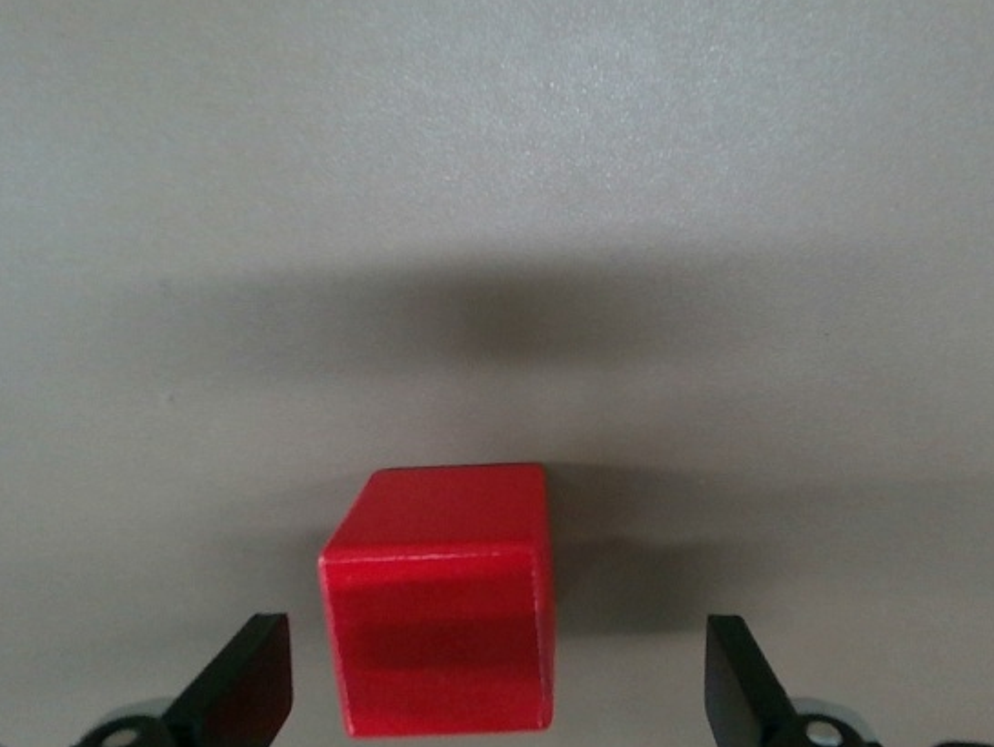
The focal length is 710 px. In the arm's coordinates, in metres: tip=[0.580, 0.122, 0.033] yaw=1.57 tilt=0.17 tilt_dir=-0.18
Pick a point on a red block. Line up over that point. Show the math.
Red block: pixel (439, 598)
Going straight down, the gripper lands at: (500, 632)
Error right in the picture ≈ -0.012 m
Error up in the picture ≈ 0.017 m
Picture right, in the arm's axes = (cos(yaw), sin(yaw)) = (cos(1.57), sin(1.57)) = (0.001, 1.000)
Picture up, in the arm's axes = (-sin(yaw), cos(yaw)) = (-1.000, 0.001)
Move = error right × picture right + error up × picture up = -0.012 × (0.001, 1.000) + 0.017 × (-1.000, 0.001) = (-0.017, -0.012) m
Target = tip + move = (0.580, 0.122) + (-0.017, -0.012) = (0.563, 0.110) m
Length of the move = √((-0.017)² + (-0.012)²) = 0.021 m
Lined up already (within 0.02 m)? 0.021 ≥ 0.02, so no
